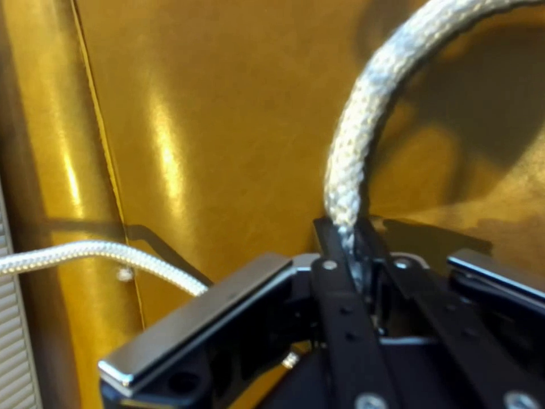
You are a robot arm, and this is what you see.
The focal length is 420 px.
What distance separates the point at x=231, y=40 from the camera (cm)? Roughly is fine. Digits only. 18
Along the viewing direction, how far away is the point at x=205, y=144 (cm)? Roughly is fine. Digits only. 19
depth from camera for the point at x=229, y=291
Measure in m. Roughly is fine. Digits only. 0.11
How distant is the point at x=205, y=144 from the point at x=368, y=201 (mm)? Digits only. 77
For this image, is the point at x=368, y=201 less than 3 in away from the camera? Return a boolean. false
